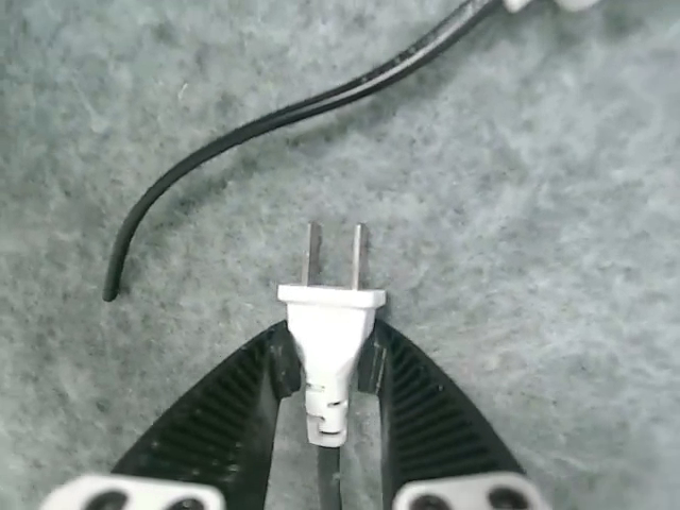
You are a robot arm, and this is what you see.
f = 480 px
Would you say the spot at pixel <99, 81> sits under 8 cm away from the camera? No.
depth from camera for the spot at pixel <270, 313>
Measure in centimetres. 12.8 cm.
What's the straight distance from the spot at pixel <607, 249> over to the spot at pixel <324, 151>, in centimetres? 6.5 cm.
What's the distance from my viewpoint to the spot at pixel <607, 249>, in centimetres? 9.9 cm.
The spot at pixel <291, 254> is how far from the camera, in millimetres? 123 mm.
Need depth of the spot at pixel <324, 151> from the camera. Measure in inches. 4.5 in.
